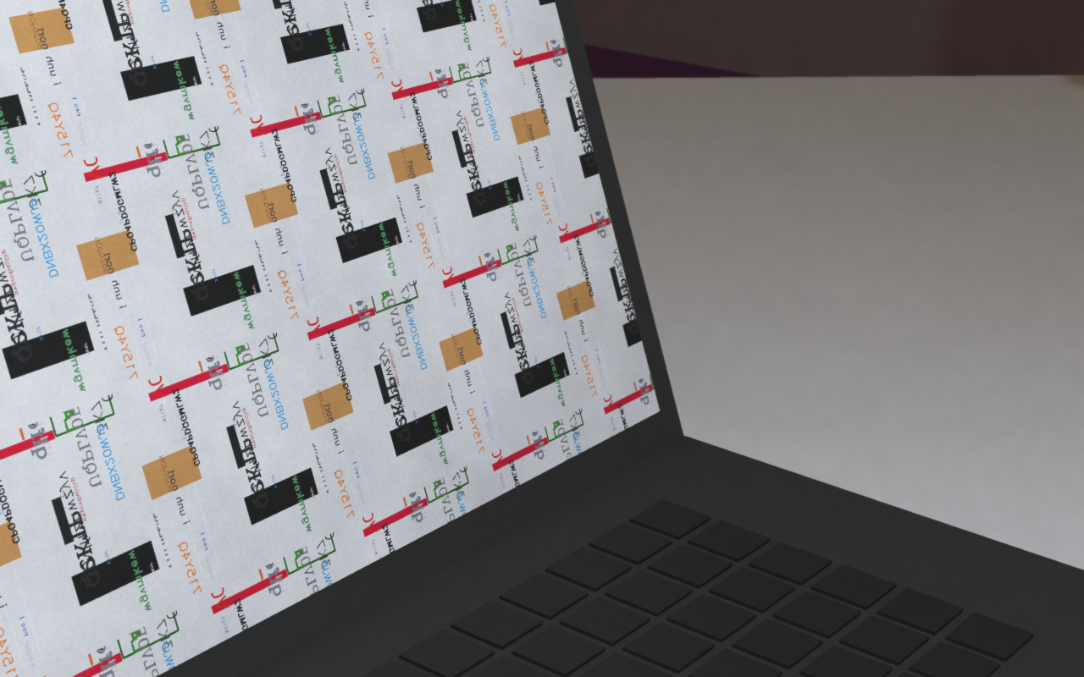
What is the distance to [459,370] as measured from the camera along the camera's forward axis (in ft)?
1.692

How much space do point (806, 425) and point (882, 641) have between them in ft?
0.520

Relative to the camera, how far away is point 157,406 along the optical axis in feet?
1.441

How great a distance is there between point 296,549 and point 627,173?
443 millimetres

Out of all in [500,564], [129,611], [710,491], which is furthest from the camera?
[710,491]

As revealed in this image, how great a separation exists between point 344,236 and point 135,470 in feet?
0.290

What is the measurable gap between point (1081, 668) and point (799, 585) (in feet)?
0.240

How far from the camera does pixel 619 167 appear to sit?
35.03 inches

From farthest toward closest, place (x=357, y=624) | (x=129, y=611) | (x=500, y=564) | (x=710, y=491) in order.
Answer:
1. (x=710, y=491)
2. (x=500, y=564)
3. (x=357, y=624)
4. (x=129, y=611)

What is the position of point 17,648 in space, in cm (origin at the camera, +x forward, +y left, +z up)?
(40.5, 11.0, -6.5)

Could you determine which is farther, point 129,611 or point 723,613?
point 723,613

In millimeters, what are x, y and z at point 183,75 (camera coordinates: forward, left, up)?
(455, 84, 62)

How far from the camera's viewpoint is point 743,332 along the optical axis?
27.59 inches

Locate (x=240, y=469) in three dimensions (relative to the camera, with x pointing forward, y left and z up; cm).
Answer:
(45.6, 7.1, -3.1)

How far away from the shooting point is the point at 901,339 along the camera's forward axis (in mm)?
700

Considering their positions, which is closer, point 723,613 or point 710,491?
point 723,613

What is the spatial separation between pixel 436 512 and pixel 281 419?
2.24 inches

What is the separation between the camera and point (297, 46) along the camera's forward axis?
1.587 ft

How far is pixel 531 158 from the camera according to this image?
54.7 cm

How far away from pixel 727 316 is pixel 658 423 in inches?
5.68

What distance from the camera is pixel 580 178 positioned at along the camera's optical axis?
1.846 ft

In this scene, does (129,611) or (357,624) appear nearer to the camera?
(129,611)

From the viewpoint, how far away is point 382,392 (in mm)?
493
